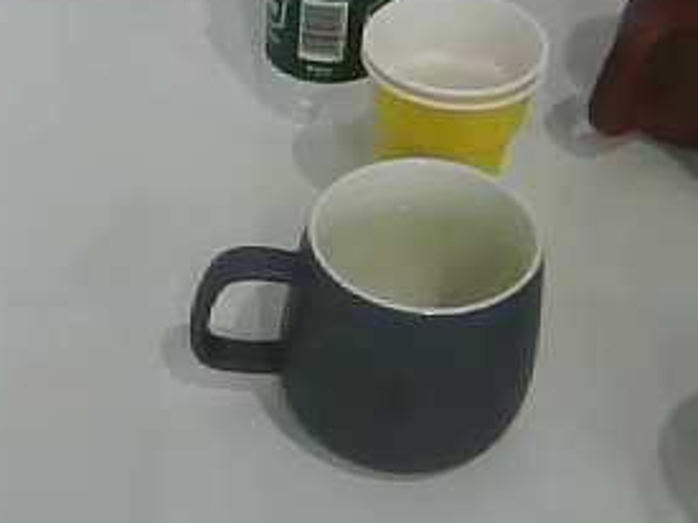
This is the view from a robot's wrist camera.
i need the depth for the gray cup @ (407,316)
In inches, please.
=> 15.4 inches.
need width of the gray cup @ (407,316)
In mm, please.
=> 94 millimeters.
